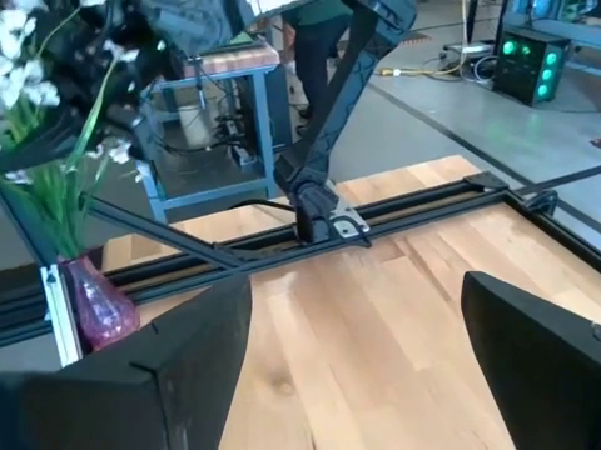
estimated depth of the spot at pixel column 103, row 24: 37.2 centimeters.
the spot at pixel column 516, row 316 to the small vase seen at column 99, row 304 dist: 56.3 centimeters.
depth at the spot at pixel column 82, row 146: 39.5 centimeters.
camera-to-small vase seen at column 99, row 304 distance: 54.5 centimeters.
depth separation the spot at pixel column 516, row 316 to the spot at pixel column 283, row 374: 42.7 centimeters.
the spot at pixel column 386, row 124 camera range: 313.2 centimeters.
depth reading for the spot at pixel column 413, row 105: 338.2 centimeters.
